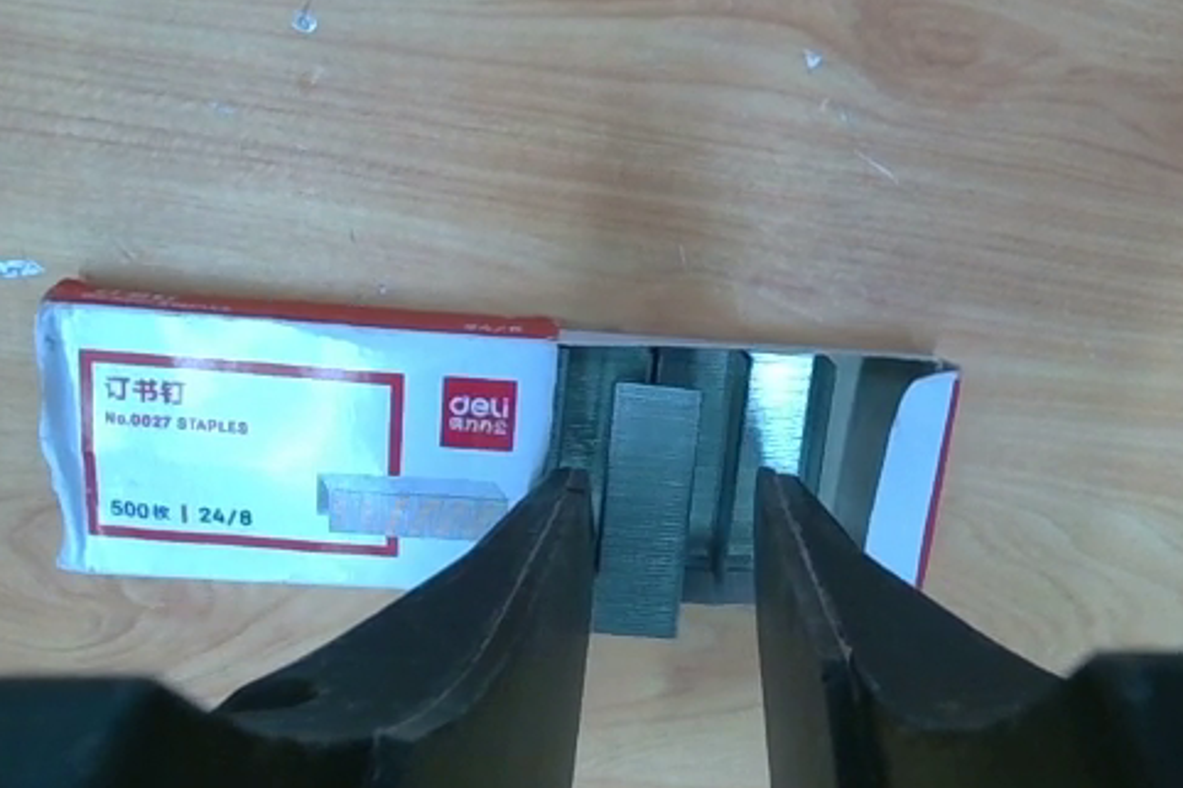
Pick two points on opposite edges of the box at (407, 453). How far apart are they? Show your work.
True span: about 12.7 cm
Edges: (44, 423), (939, 498)
Span in the image = sqrt((939 - 44)^2 + (498 - 423)^2) = 898 px
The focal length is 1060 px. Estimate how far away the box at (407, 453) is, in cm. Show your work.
Distance = focal length * true span / span in the image = 1060 * 12.7 / 898 = 15.0 cm
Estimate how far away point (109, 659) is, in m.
0.162
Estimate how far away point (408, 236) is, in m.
0.149
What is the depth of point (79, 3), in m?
0.137
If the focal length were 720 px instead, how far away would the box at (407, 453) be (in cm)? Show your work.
Distance = focal length * true span / span in the image = 720 * 12.7 / 898 = 10.2 cm
